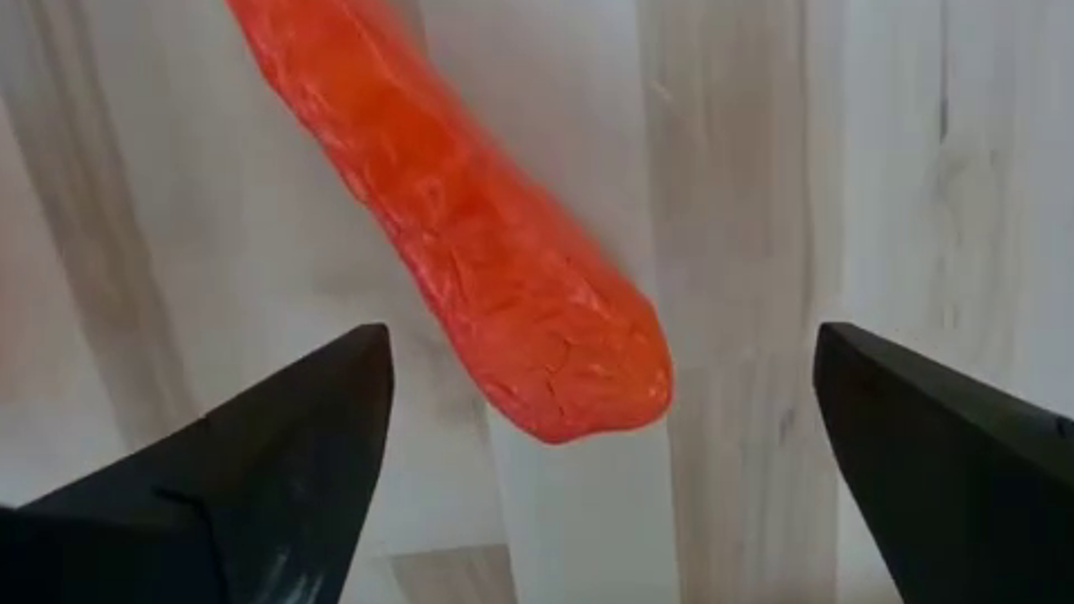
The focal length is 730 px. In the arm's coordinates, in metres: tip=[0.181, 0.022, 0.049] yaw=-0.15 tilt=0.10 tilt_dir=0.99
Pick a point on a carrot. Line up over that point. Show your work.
Carrot: pixel (417, 184)
Going straight down, the gripper lands at: (591, 300)
Error right in the image ≈ -0.031 m
Error up in the image ≈ 0.022 m
Image right, in the arm's axes = (cos(yaw), sin(yaw)) = (cos(-0.15), sin(-0.15)) = (0.989, -0.149)
Image up, in the arm's axes = (-sin(yaw), cos(yaw)) = (0.149, 0.989)
Move = error right × image right + error up × image up = -0.031 × (0.989, -0.149) + 0.022 × (0.149, 0.989) = (-0.027, 0.026) m
New position = tip + move = (0.181, 0.022) + (-0.027, 0.026) = (0.154, 0.048) m
Distance to move = √((-0.027)² + 0.026²) = 0.037 m
Lined up already (within 0.02 m)? 0.037 ≥ 0.02, so no
